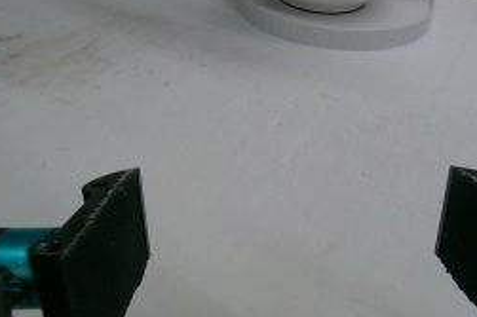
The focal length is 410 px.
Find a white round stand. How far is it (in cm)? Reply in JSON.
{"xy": [390, 21], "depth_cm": 31.7}
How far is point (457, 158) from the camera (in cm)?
22.4
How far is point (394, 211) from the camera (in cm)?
19.4
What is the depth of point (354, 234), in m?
0.18
